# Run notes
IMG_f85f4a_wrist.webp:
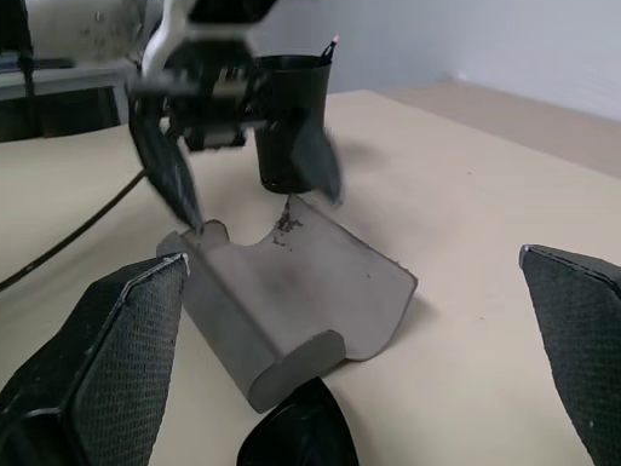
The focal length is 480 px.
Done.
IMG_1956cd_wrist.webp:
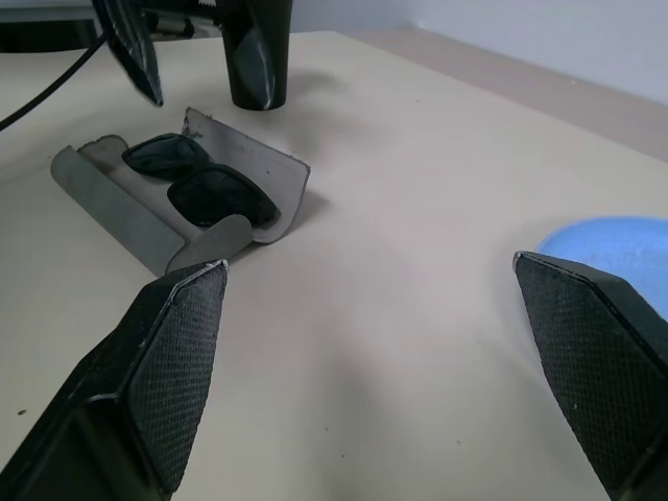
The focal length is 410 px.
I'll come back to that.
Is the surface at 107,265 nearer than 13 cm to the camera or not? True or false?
False.
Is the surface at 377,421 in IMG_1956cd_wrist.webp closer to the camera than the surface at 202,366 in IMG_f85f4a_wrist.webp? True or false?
True.
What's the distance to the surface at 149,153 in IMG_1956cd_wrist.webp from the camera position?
29.7 cm.
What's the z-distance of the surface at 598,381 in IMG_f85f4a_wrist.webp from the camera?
7.5 cm.
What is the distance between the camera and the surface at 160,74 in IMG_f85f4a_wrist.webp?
25.9 cm.
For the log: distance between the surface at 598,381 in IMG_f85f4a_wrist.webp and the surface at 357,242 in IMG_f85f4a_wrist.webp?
24.0 cm.
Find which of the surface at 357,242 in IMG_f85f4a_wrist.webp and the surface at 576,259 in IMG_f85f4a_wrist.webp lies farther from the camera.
The surface at 357,242 in IMG_f85f4a_wrist.webp.
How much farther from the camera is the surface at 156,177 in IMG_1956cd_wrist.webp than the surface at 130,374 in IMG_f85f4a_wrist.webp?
22.9 cm.
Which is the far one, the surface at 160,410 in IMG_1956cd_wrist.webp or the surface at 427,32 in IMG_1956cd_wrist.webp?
The surface at 427,32 in IMG_1956cd_wrist.webp.
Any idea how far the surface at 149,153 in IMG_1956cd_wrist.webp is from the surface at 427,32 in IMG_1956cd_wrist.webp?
68.5 cm.
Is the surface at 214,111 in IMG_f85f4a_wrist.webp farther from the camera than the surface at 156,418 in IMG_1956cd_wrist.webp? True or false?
True.
